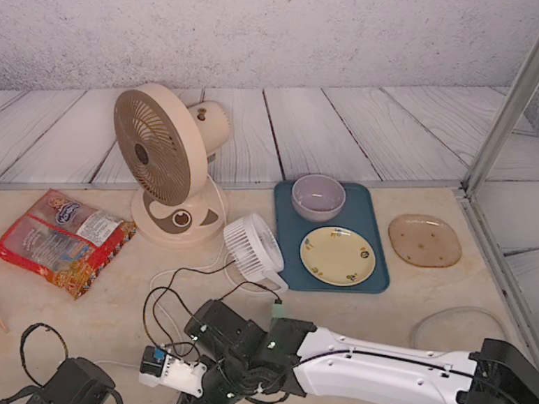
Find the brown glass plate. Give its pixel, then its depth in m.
(422, 241), 1.129 m
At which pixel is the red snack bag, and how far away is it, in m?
(68, 243), 1.073 m
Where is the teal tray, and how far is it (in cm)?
(347, 252), 109.5 cm
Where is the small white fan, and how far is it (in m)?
(253, 245), 0.967 m
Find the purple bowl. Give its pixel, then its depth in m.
(317, 197), 1.167 m
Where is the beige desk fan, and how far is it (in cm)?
(166, 140), 92.8 cm
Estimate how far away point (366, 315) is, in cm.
101.7
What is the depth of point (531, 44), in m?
0.997
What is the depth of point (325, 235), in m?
1.125
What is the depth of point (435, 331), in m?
0.988
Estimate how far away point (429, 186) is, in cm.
125.2
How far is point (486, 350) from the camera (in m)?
0.486
